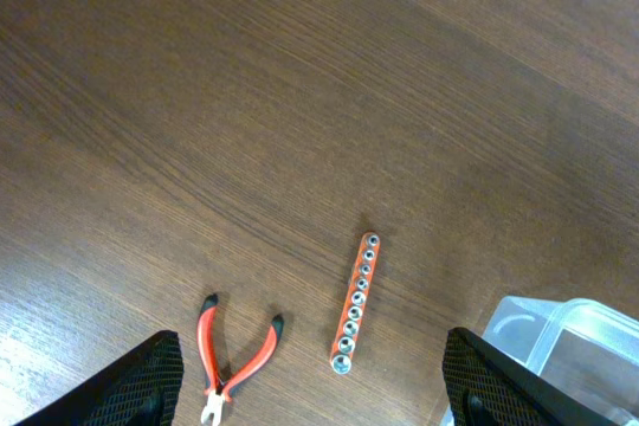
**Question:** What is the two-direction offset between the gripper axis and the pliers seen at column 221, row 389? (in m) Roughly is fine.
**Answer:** Aligning the claw with the pliers seen at column 221, row 389 in gripper coordinates takes 0.08 m to the left and 0.21 m down.

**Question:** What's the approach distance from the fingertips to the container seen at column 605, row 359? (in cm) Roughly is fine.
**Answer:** The container seen at column 605, row 359: 18 cm.

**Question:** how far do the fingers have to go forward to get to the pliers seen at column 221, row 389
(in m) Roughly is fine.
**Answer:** About 0.16 m.

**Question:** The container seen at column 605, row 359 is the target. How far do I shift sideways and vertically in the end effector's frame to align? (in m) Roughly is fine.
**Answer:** Shift 0.27 m to the right and 0.20 m down.

